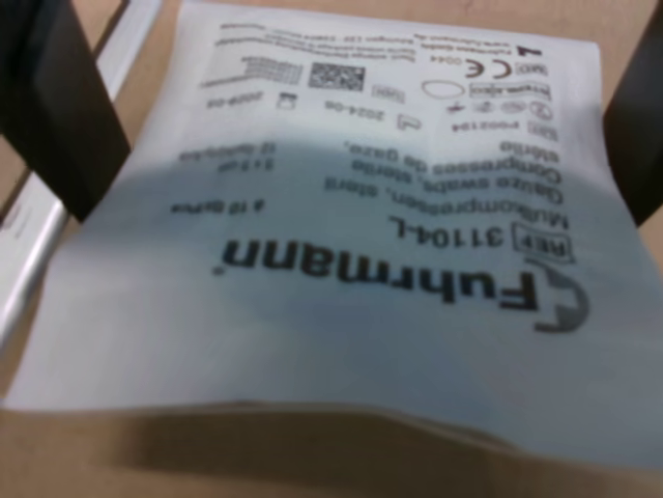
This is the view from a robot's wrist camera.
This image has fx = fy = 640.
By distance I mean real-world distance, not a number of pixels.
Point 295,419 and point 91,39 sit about 0.100 m from each other.
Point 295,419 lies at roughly 0.095 m from the camera.
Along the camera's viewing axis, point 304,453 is 0.092 m out.
